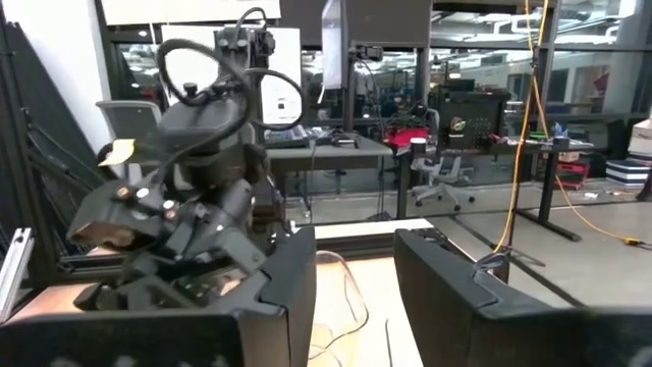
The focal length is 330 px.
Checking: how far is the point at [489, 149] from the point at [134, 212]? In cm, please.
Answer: About 238.2 cm
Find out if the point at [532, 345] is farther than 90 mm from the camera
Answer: No
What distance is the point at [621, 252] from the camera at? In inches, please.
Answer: About 96.7 in
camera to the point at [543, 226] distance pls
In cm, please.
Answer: About 295.5 cm
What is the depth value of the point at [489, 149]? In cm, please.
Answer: About 226.0 cm
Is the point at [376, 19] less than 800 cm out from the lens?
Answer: Yes
